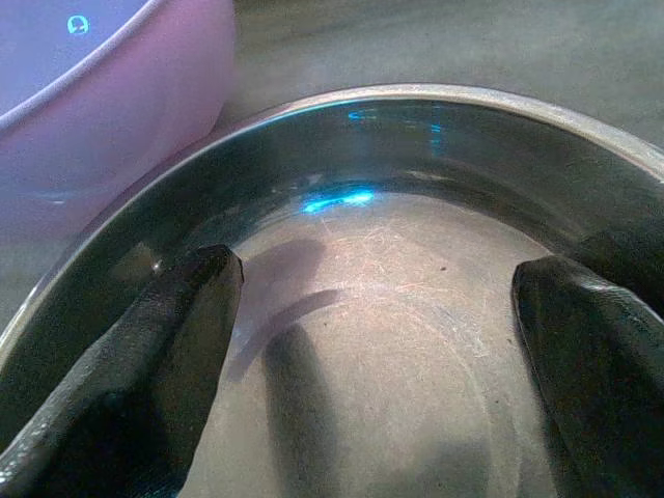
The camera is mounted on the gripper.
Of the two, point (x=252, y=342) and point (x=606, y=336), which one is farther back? point (x=252, y=342)
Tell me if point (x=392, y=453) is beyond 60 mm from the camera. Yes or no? Yes
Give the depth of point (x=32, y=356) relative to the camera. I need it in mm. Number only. 99
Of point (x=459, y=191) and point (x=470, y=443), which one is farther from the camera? point (x=459, y=191)
